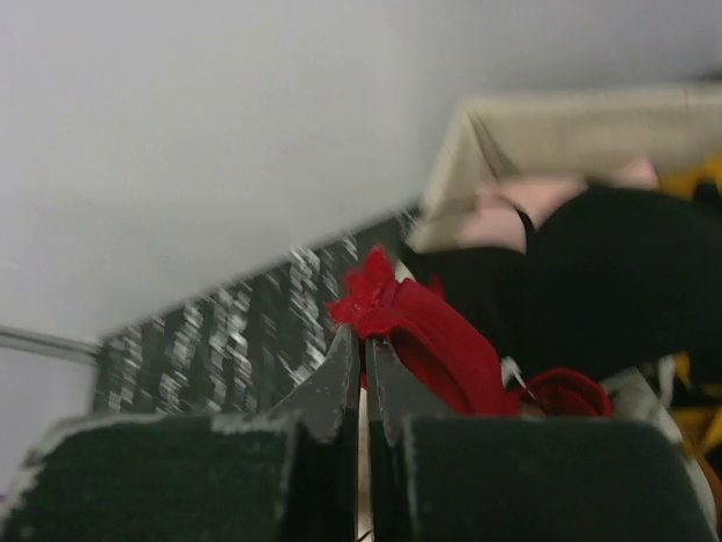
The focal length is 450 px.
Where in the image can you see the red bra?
(439, 338)

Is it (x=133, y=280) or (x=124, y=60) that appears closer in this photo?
(x=124, y=60)

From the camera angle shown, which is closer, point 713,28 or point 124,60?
point 124,60

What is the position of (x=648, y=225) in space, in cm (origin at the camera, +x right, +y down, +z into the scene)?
(17.3, -2.7, 26.8)

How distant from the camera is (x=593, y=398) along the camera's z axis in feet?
0.782

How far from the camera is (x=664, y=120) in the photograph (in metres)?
0.310

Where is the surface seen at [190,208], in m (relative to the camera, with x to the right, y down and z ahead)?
(-0.214, -0.078, 0.570)

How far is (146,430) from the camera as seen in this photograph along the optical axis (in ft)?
0.111

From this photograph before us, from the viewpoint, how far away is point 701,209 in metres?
0.277

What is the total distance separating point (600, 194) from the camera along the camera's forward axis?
11.45 inches

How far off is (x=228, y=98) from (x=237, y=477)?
453 millimetres

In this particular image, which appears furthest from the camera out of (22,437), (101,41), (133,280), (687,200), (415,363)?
(22,437)

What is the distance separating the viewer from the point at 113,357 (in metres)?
0.853

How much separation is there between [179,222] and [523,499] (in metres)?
0.618

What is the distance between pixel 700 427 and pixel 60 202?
2.117ft

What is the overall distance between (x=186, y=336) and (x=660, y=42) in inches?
29.36

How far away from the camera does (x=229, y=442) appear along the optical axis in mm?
33

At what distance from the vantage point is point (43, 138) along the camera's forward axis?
449 millimetres
